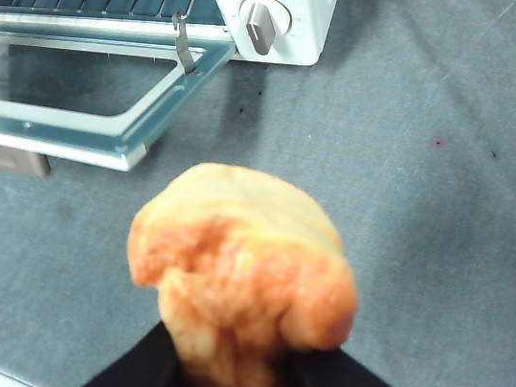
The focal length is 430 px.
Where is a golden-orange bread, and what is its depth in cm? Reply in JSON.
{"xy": [239, 252], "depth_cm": 7.8}
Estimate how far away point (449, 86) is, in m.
0.324
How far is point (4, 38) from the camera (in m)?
0.449
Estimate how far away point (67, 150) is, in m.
0.233
